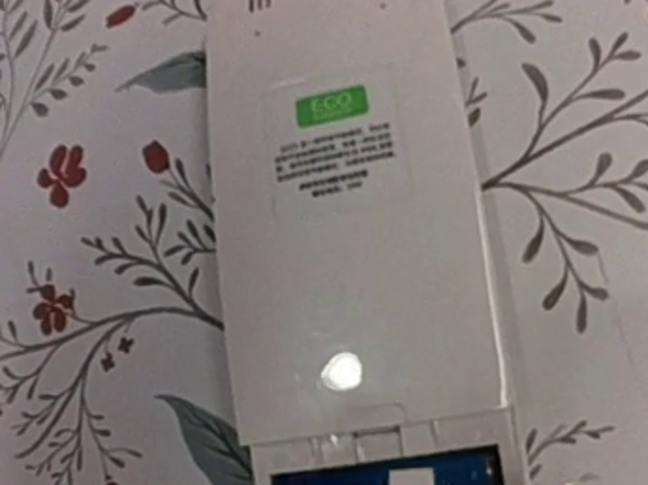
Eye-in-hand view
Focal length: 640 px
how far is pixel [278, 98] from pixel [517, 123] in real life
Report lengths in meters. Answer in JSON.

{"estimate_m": 0.053}

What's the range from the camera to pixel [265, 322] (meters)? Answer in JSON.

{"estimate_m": 0.125}

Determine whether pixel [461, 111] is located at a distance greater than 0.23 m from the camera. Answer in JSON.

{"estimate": false}

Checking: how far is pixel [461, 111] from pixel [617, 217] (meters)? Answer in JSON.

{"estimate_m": 0.041}

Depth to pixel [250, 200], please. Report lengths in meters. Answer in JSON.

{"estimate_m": 0.130}

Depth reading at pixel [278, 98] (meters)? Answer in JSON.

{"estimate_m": 0.133}

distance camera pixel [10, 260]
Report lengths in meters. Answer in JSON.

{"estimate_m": 0.163}

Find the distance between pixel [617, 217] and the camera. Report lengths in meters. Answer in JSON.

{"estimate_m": 0.128}

